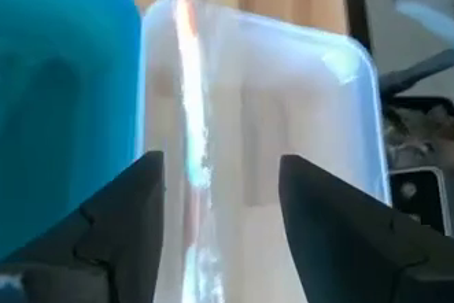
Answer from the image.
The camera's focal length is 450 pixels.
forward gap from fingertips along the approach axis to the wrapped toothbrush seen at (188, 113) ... 75 millimeters
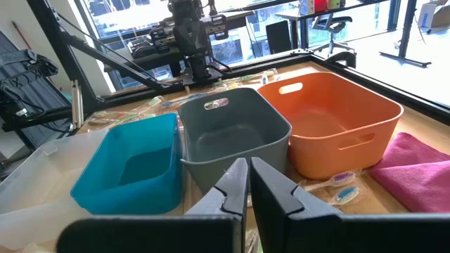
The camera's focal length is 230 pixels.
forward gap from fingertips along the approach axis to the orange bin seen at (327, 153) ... 138 millimeters
